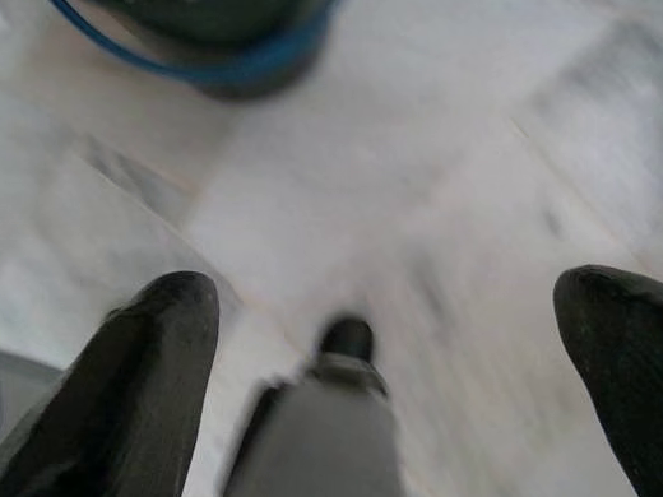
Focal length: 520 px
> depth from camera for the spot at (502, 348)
About 65.0cm from the camera.
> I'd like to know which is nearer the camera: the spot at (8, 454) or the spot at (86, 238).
It looks like the spot at (8, 454) is nearer.
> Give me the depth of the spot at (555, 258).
Close to 65.7cm.
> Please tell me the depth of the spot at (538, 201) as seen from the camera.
Roughly 66.1cm from the viewpoint.
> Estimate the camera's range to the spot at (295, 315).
67.0cm, roughly.
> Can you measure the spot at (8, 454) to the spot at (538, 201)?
About 67.8cm apart.
